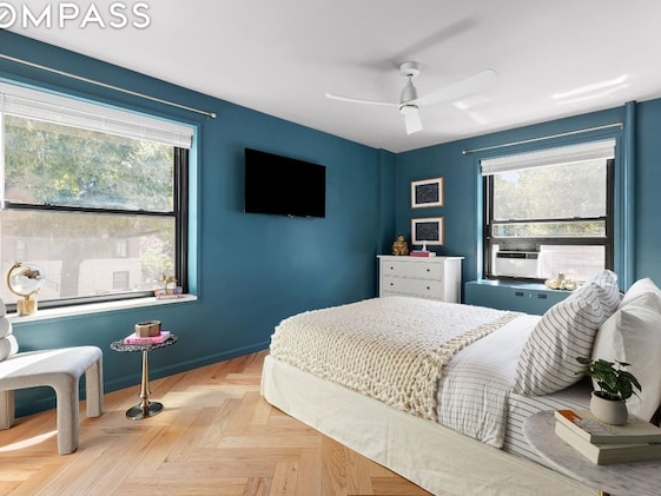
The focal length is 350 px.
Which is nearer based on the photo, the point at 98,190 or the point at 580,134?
the point at 98,190

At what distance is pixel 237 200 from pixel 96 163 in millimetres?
1163

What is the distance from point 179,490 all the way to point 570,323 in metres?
1.83

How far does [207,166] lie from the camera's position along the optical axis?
3.22 metres

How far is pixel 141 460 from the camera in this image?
1837 millimetres

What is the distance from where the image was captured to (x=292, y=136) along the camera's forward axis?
12.7 ft

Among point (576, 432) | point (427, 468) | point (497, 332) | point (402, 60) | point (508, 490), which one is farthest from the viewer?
point (402, 60)

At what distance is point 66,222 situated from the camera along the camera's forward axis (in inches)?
103

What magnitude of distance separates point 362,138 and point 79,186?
3.02 metres

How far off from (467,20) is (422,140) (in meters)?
2.40

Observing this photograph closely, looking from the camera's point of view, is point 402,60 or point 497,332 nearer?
point 497,332

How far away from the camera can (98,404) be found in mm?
2260

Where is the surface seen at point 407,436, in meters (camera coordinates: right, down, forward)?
(0.37, 0.92, 1.70)

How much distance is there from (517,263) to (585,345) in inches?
117

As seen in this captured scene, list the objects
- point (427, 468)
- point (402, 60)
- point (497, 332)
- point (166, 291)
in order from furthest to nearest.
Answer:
point (166, 291), point (402, 60), point (497, 332), point (427, 468)

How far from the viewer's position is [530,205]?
398 centimetres

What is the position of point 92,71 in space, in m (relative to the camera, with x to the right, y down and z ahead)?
(-1.73, -1.28, 2.57)

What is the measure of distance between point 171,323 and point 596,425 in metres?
2.90

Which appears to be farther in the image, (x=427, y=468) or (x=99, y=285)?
(x=99, y=285)

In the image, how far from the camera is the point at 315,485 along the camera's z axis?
65.3 inches

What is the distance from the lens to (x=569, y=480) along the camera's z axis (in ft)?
4.16

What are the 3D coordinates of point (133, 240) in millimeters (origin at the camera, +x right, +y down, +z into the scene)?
(-1661, -60, 2984)

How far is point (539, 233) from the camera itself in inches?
154
